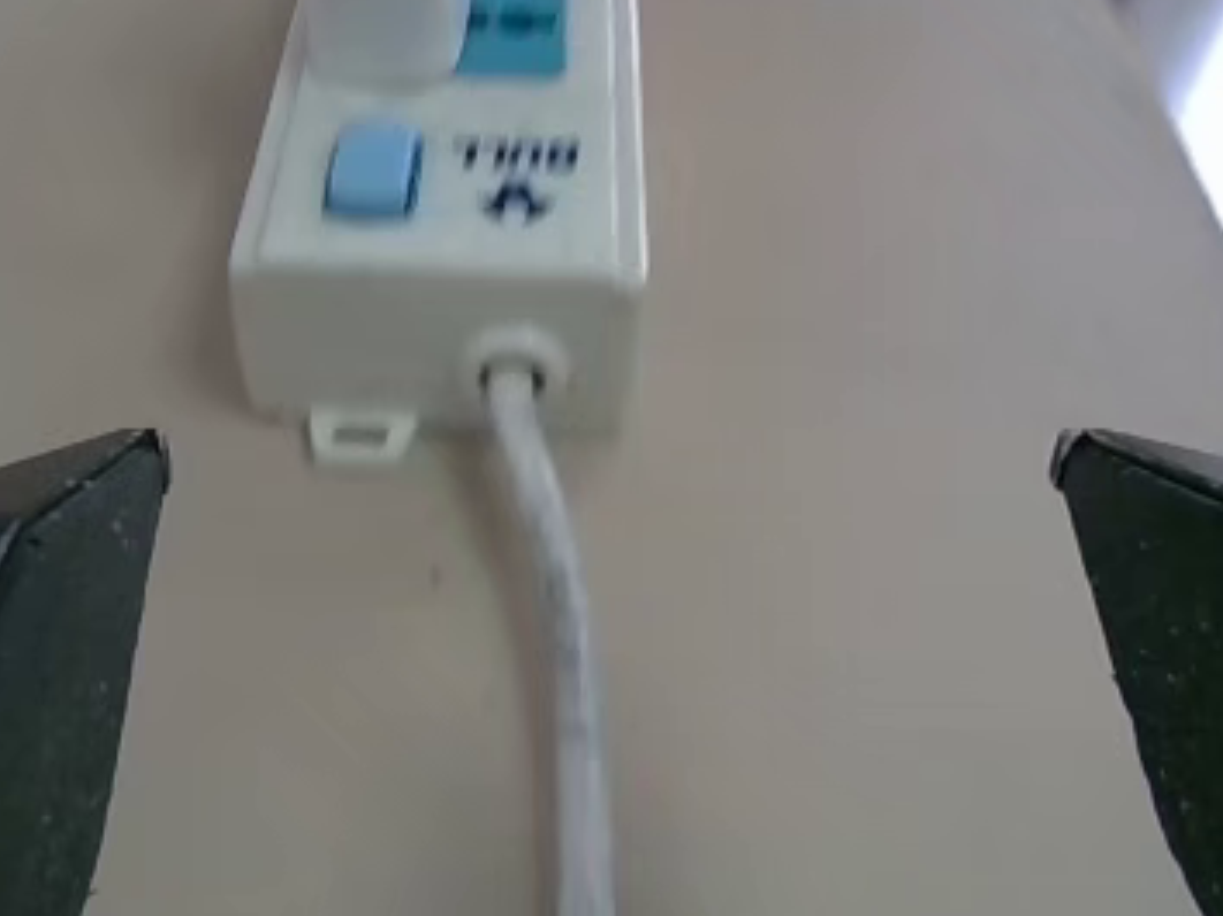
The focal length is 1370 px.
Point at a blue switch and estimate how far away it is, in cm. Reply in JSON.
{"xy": [374, 174], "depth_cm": 18.8}
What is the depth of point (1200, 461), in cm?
8.9
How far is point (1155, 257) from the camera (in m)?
0.23
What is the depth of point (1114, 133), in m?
0.26
